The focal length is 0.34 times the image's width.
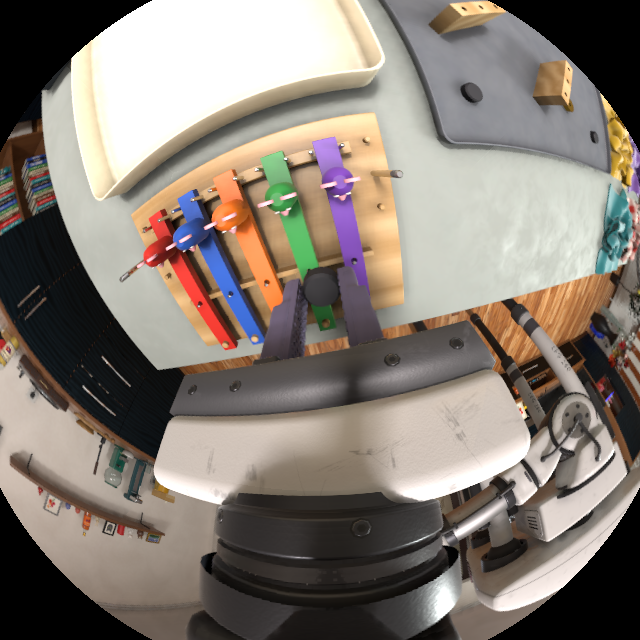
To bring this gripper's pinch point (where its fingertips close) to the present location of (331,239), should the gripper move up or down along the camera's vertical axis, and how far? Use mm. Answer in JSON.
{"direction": "up", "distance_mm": 60}

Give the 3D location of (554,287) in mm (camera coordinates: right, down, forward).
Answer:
(2135, -296, 1133)

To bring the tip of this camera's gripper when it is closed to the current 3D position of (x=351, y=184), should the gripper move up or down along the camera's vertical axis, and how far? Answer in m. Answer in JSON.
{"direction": "up", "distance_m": 0.072}

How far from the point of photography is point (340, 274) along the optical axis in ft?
0.440

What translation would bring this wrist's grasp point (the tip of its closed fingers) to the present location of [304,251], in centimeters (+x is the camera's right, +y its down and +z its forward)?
(-1.6, -4.1, 5.1)

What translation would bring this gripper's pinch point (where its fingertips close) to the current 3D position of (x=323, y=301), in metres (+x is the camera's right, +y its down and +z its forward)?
(0.001, 0.012, -0.004)

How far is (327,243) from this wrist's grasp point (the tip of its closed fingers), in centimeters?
9.0

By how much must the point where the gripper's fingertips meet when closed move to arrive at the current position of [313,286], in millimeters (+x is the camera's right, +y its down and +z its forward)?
(-5, 3, -12)

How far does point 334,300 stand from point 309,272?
2.5 centimetres

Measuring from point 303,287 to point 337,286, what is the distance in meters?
0.022

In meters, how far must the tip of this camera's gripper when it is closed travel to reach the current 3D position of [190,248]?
0.125

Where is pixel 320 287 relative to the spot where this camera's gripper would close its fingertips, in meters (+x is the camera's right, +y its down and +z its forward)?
(-0.001, 0.003, -0.011)

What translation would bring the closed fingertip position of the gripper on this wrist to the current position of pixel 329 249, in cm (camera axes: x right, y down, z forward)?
(0.9, -5.1, 7.4)

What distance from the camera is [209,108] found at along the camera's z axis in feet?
0.415

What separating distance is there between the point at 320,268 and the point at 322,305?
0.025 m

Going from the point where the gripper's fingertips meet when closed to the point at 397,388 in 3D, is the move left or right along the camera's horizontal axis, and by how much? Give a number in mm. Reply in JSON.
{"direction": "right", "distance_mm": 19}

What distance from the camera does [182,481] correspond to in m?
0.041

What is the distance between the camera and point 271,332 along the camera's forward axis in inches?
4.16

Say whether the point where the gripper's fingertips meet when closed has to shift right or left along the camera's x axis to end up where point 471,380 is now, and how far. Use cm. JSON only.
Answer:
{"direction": "right", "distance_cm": 3.8}

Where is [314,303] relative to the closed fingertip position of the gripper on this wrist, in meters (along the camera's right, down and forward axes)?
(-0.005, 0.013, -0.004)
